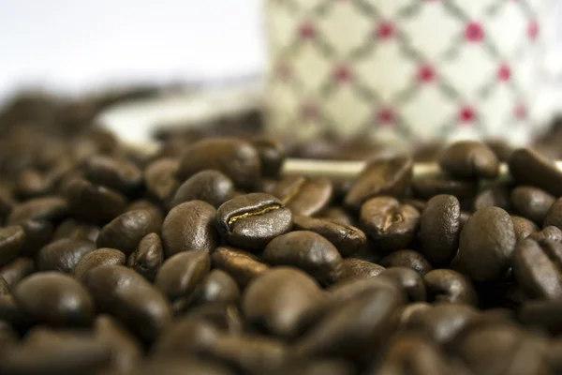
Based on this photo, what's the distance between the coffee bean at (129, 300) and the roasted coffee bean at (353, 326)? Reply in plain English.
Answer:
Between the coffee bean at (129, 300) and the roasted coffee bean at (353, 326), the distance is 2.6 cm.
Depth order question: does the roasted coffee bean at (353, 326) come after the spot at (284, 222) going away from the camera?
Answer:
no
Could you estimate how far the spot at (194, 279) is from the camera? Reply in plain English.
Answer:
The spot at (194, 279) has a depth from the camera of 10.7 cm.
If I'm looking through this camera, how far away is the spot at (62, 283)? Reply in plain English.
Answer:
The spot at (62, 283) sits 10.3 cm from the camera.
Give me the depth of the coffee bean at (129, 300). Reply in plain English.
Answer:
From the look of it, the coffee bean at (129, 300) is 10.1 cm from the camera.
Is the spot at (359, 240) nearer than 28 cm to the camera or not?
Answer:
yes
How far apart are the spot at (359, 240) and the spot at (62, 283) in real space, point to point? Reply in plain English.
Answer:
A straight line from the spot at (359, 240) to the spot at (62, 283) would be 3.8 cm long.
